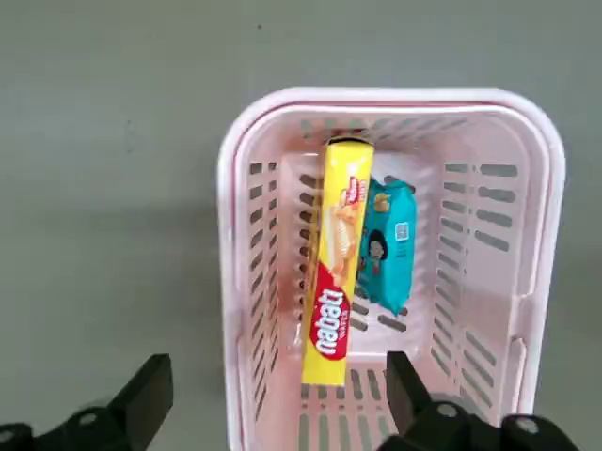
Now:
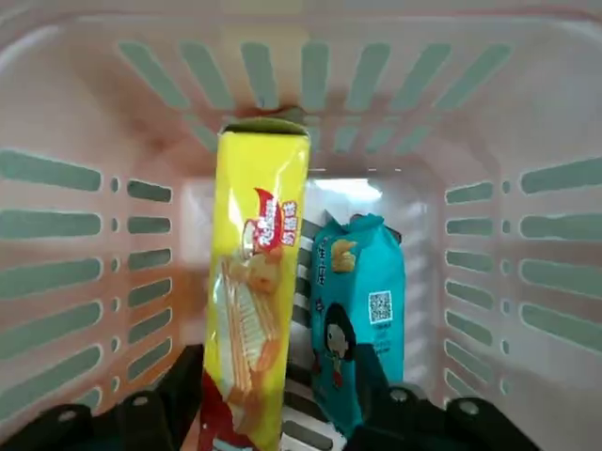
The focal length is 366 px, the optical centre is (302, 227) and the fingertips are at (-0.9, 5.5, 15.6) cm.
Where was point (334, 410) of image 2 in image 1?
[373, 288]
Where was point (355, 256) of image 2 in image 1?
[389, 203]
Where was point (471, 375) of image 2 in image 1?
[450, 269]
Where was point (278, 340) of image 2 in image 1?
[355, 245]
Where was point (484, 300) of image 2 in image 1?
[459, 228]
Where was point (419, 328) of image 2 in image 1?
[423, 244]
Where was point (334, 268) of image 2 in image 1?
[376, 209]
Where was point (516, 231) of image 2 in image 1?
[476, 193]
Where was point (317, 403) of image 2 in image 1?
[361, 287]
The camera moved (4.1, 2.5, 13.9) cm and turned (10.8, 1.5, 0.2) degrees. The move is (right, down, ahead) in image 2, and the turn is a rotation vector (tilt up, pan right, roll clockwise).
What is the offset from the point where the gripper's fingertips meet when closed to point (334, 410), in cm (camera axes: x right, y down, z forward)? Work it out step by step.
In image 1: (373, 288)
Lens distortion: small
With the camera's turn undone = (373, 288) rotated by (-10.8, -1.5, -0.2) degrees = (367, 361)
Disparity in y = 361 - 410 = -49 px
Pixels from centre = 361 - 227 = 134 px
Depth = (focal length × move down - pixels from centre × move ahead) / disparity = (366 × 2.5 - 134 × 13.9) / (-49) = (915 - 1862.6) / (-49) = -947.6 / (-49) = 19.3 cm
Right of the camera ≈ 1.7 cm
Down from the camera ≈ 9.8 cm
Offset = (right, down, depth) - fingertips = (1.7, 9.8, 19.3) - (-0.9, 5.5, 15.6) = (2.6, 4.3, 3.7) cm
Between the fingers? no
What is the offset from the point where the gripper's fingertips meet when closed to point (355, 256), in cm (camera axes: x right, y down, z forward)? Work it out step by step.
In image 1: (389, 203)
Lens distortion: small
With the camera's turn undone = (389, 203) rotated by (-10.8, -1.5, -0.2) degrees = (379, 272)
Disparity in x = 379 - 355 = 24 px
Pixels from centre = 379 - 302 = 77 px
Depth = (focal length × move right - pixels from centre × move ahead) / disparity = (366 × 4.1 - 77 × 13.9) / 24 = (1500.6 - 1070.3) / 24 = 430.3 / 24 = 17.9 cm
Right of the camera = (x - centre x) × depth / focal length = (355 - 302) × 17.9 / 366 = 2.6 cm
Down from the camera = (y - centre y) × depth / focal length = (256 - 227) × 17.9 / 366 = 1.4 cm
Offset = (right, down, depth) - fingertips = (2.6, 1.4, 17.9) - (-0.9, 5.5, 15.6) = (3.5, -4.1, 2.3) cm
Between the fingers? no
